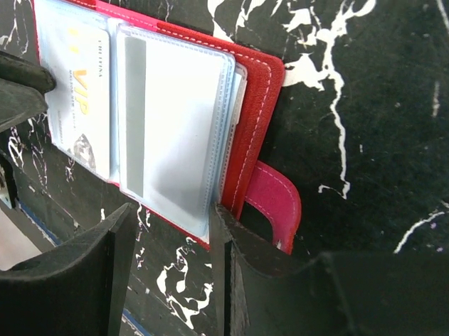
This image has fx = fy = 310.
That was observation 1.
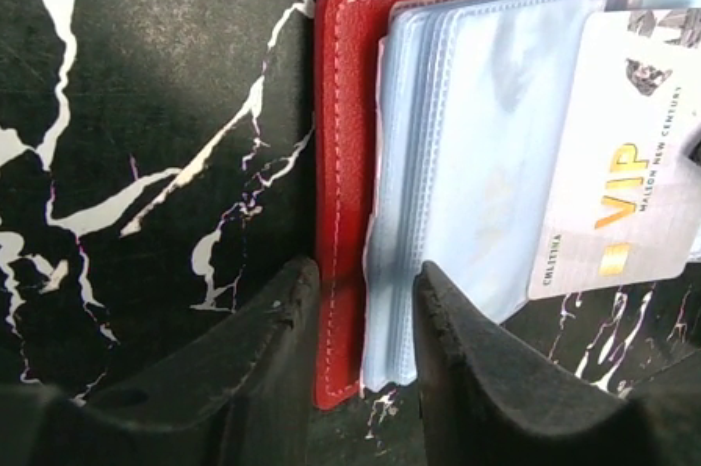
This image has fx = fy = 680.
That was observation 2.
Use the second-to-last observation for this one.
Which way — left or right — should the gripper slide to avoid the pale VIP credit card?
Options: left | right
right
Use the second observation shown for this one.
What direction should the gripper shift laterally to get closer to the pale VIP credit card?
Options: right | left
right
